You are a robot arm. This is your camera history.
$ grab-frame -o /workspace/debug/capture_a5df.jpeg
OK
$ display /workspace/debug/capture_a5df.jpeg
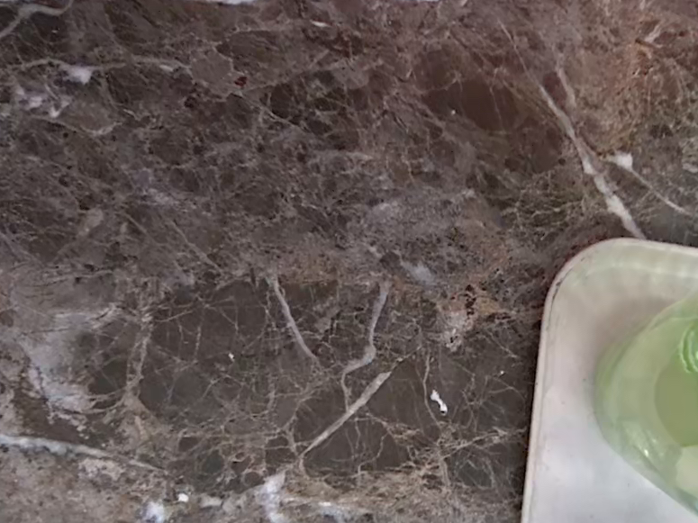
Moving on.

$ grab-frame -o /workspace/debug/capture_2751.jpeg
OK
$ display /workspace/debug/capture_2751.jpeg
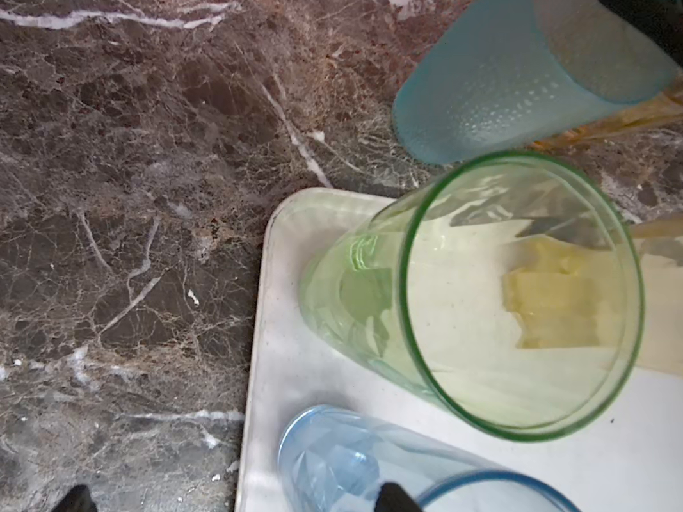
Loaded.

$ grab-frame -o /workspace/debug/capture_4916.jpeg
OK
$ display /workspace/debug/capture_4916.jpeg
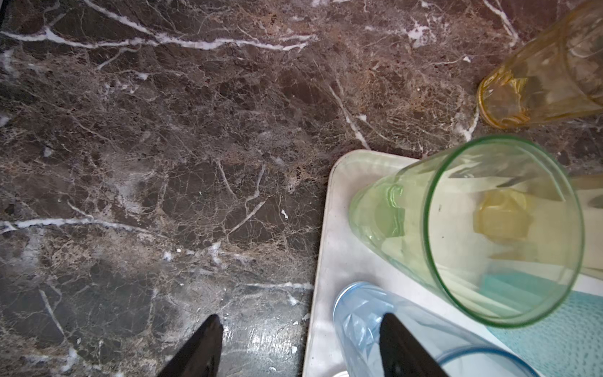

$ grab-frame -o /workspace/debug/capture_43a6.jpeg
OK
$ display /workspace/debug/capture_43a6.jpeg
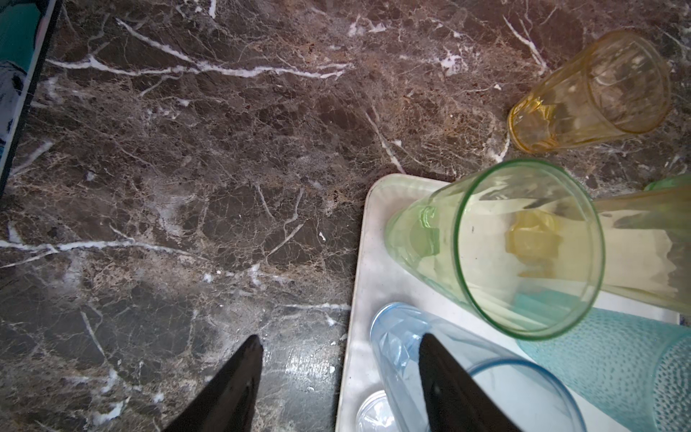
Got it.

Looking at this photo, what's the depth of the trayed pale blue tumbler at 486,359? From the lens, the trayed pale blue tumbler at 486,359 is about 0.115 metres away.
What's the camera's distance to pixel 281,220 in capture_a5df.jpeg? Along the camera's viewing axis, pixel 281,220 in capture_a5df.jpeg is 0.264 metres out.
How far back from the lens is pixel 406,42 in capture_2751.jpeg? The camera is separated from pixel 406,42 in capture_2751.jpeg by 0.316 metres.
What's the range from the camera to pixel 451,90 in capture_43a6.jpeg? The distance from the camera to pixel 451,90 in capture_43a6.jpeg comes out to 0.281 metres.
